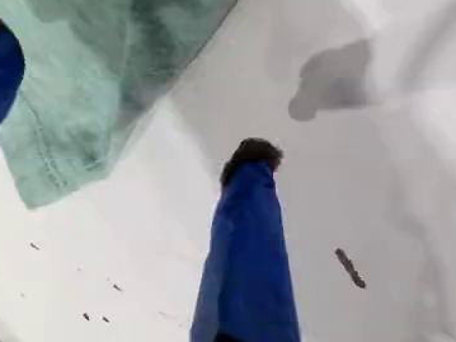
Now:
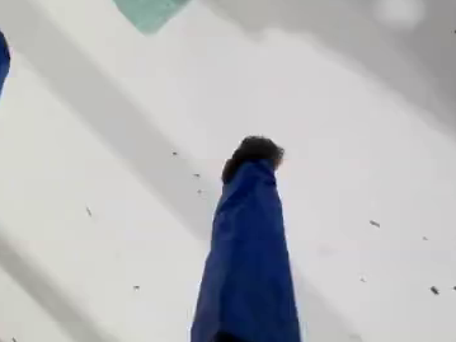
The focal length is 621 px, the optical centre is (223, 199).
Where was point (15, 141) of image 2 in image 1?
out of view
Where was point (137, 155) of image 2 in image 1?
out of view
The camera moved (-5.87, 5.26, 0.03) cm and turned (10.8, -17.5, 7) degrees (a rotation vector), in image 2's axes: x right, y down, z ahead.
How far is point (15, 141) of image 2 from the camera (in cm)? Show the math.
Same point in image 1: out of view, so can't triangulate
Estimated depth ≈ 31.6 cm
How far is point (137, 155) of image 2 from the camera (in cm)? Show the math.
Same point in image 1: out of view, so can't triangulate
Estimated depth ≈ 28.4 cm
